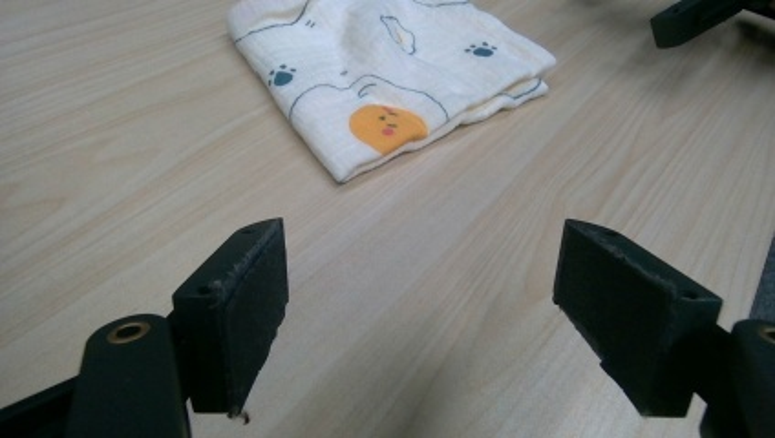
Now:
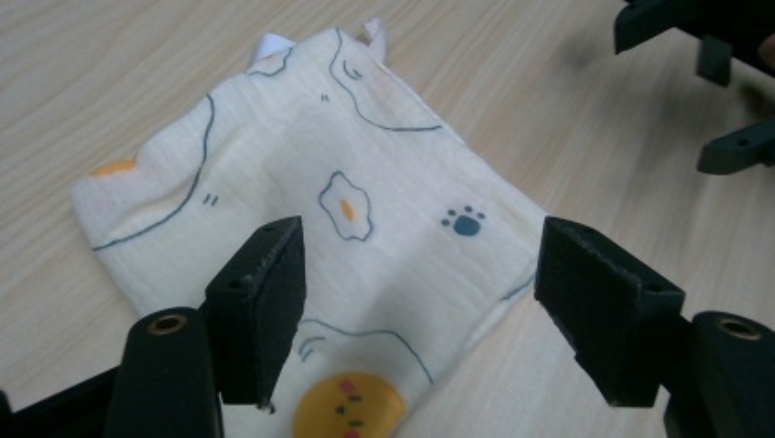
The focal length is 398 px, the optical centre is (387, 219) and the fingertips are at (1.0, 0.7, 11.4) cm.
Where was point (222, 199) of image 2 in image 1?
[318, 25]
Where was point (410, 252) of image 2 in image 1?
[441, 62]
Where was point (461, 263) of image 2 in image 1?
[477, 69]
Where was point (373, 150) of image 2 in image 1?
[420, 15]
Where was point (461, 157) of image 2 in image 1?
[482, 17]
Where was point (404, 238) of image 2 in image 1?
[437, 56]
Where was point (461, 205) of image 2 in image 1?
[480, 42]
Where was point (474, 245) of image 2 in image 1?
[487, 61]
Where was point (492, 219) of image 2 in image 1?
[502, 50]
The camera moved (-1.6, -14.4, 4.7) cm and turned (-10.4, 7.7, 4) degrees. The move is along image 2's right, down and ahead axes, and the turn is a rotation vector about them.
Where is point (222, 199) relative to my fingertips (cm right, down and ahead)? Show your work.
Match in image 1: (318, 25)
Lens distortion: small
With the camera's turn undone = (318, 25) rotated by (10.4, -7.7, -4) degrees = (231, -76)
Shift in y = -76 − 199 = -275 px
Pixels from centre = -76 − 219 = -295 px
Depth = (focal length × move down − pixels from centre × move ahead) / shift = (398 × (-14.4) − (-295) × 4.7) / (-275) = (-5731.2 − (-1386.5)) / (-275) = -4344.7 / (-275) = 15.8 cm
Right of the camera = (x − centre x) × depth / focal length = (222 − 387) × 15.8 / 398 = -6.6 cm
Down from the camera = (y − centre y) × depth / focal length = (199 − 219) × 15.8 / 398 = -0.8 cm
From the fingertips = (right, down, depth) − fingertips = (-6.6, -0.8, 15.8) − (1.0, 0.7, 11.4) = (-7.6, -1.5, 4.4) cm
Between the fingers? no
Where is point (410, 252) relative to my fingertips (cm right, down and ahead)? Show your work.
Match in image 1: (441, 62)
Lens distortion: small
With the camera's turn undone = (441, 62) rotated by (10.4, -7.7, -4) degrees = (375, -29)
Shift in y = -29 − 252 = -281 px
Pixels from centre = -29 − 219 = -248 px
Depth = (focal length × move down − pixels from centre × move ahead) / shift = (398 × (-14.4) − (-248) × 4.7) / (-281) = (-5731.2 − (-1165.6)) / (-281) = -4565.6 / (-281) = 16.2 cm
Right of the camera = (x − centre x) × depth / focal length = (410 − 387) × 16.2 / 398 = 0.9 cm
Down from the camera = (y − centre y) × depth / focal length = (252 − 219) × 16.2 / 398 = 1.3 cm
From the fingertips = (right, down, depth) − fingertips = (0.9, 1.3, 16.2) − (1.0, 0.7, 11.4) = (-0.1, 0.6, 4.8) cm
Between the fingers? no
